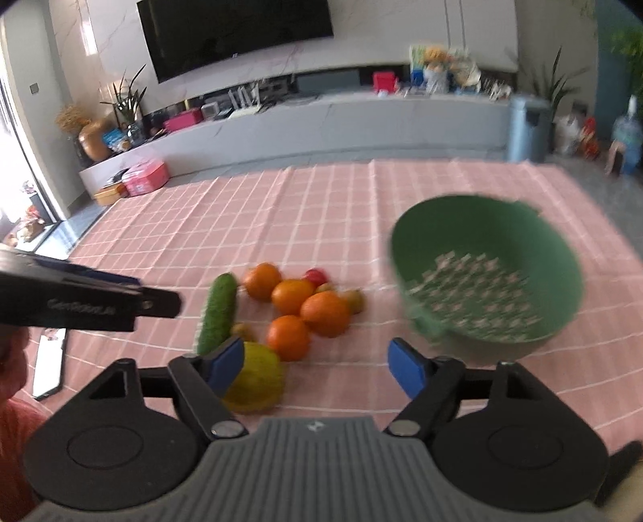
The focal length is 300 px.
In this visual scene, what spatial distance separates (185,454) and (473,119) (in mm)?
1870

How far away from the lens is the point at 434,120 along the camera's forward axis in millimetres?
1457

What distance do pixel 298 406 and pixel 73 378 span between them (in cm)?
32.6

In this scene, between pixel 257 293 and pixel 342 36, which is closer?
pixel 257 293

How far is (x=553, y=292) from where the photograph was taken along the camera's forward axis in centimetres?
23.2

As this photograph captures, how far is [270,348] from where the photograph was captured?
26.7cm

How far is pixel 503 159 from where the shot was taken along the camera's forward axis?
1.38 meters

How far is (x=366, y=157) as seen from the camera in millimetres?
1568

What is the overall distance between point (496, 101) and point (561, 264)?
1671 mm

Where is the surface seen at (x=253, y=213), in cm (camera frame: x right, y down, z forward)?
(-10.8, -9.8, 50.1)

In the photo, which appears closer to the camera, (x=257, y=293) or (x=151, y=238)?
(x=257, y=293)

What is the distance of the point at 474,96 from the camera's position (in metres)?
1.37

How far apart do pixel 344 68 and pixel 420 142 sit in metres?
0.68

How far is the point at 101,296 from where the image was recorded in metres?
0.11

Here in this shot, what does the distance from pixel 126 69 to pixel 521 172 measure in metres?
2.46

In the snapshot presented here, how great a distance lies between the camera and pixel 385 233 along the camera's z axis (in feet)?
1.32

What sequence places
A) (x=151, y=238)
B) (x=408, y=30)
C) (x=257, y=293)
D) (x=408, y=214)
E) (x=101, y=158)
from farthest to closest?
(x=101, y=158)
(x=408, y=30)
(x=151, y=238)
(x=257, y=293)
(x=408, y=214)

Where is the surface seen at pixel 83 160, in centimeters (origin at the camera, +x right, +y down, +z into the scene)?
(-205.0, -96.8, 191.2)

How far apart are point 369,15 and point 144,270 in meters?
1.80

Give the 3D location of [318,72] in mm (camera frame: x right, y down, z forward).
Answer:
(13, -1254, 1611)

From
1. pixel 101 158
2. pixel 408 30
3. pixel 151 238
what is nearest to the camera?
pixel 151 238

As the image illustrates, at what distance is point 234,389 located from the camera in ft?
0.70

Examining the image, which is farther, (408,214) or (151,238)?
(151,238)
